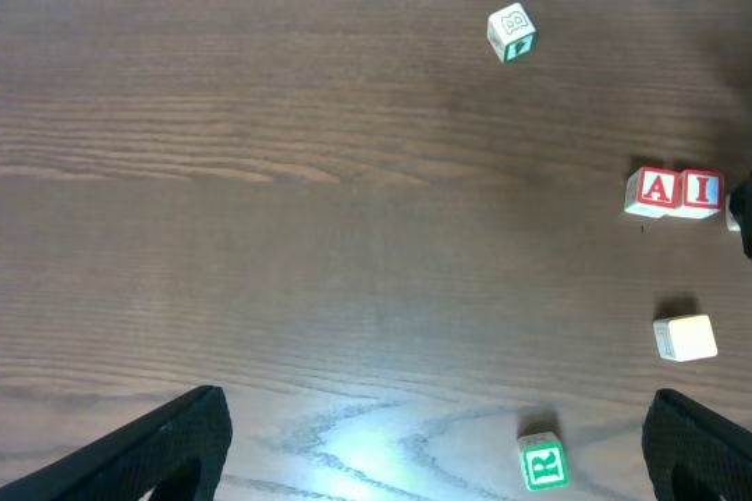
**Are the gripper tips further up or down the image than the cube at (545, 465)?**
Up.

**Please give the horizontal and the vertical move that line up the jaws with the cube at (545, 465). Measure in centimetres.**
Right: 8.0 centimeters, then down: 20.3 centimeters.

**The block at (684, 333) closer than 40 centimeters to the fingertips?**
Yes.

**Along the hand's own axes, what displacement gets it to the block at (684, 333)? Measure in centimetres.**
Right: 18.4 centimeters, then down: 12.6 centimeters, then forward: 19.8 centimeters.

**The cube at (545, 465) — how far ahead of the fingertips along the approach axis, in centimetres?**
About 14.7 centimeters.

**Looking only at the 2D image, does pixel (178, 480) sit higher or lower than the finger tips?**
Lower.

